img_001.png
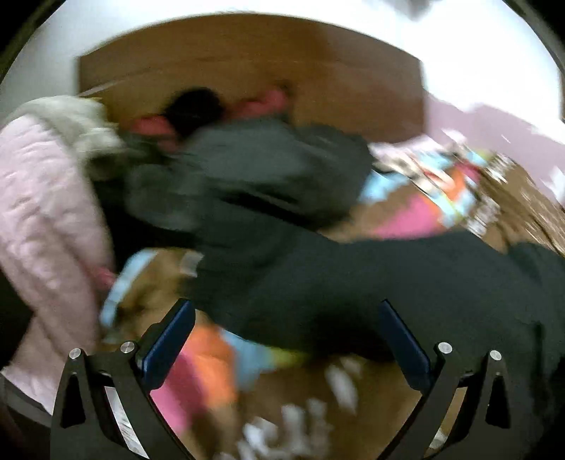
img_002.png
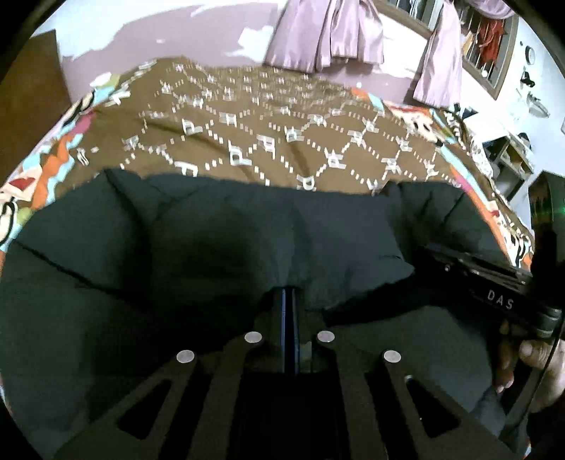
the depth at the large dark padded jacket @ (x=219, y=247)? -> 11.6 centimetres.
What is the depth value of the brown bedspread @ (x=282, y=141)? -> 28.6 centimetres.
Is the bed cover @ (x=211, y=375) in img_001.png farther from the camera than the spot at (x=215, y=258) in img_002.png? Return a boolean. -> True
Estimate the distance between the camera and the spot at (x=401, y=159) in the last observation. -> 31.6 centimetres.
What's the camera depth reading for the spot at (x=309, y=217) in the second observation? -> 14.3 centimetres.
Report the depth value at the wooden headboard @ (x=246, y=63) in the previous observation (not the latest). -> 42.9 centimetres.
